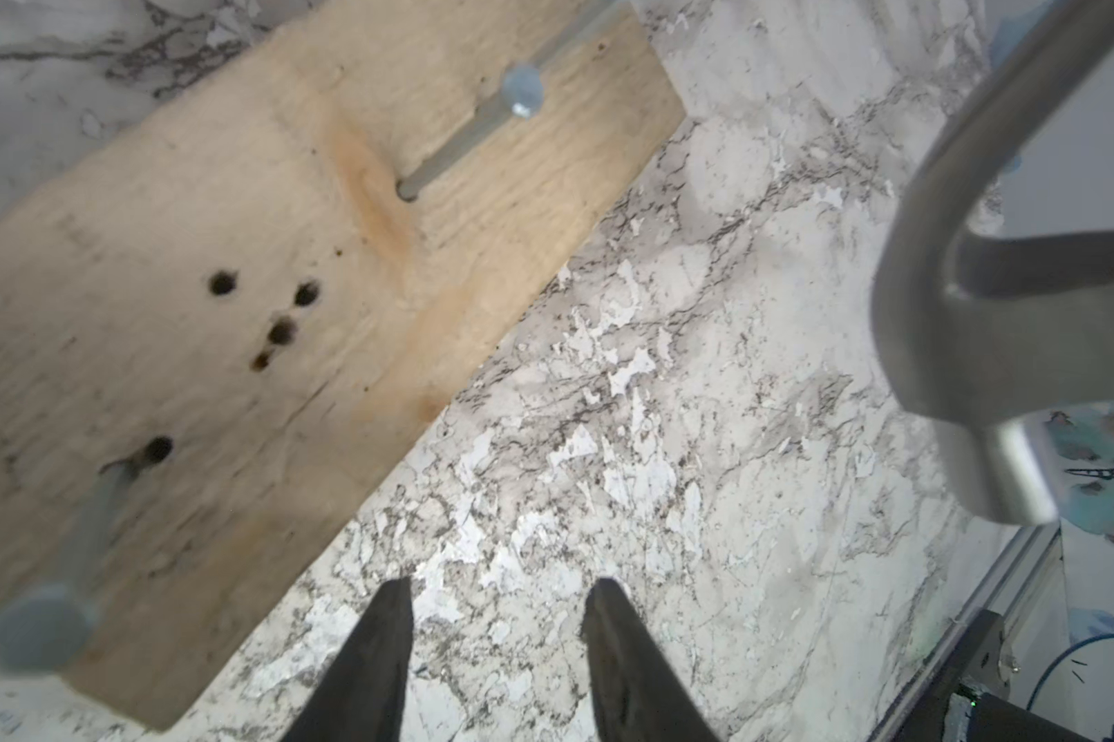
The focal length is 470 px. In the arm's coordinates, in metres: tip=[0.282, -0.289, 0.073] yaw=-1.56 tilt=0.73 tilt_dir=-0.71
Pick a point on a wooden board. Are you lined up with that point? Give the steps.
Wooden board: pixel (57, 346)
Going straight down, the gripper lands at: (393, 516)
Error right in the image: about -0.072 m
Error up in the image: about 0.048 m
Image right, in the arm's axes = (cos(yaw), sin(yaw)) = (cos(-1.56), sin(-1.56)) = (0.011, -1.000)
Image up, in the arm's axes = (-sin(yaw), cos(yaw)) = (1.000, 0.011)
Move = error right * image right + error up * image up = -0.072 * (0.011, -1.000) + 0.048 * (1.000, 0.011) = (0.047, 0.073) m
Target = tip + move = (0.282, -0.289) + (0.047, 0.073) = (0.329, -0.216) m
Distance to move = sqrt(0.047^2 + 0.073^2) = 0.087 m
Lined up (within 0.02 m)? 0.087 >= 0.02, so no
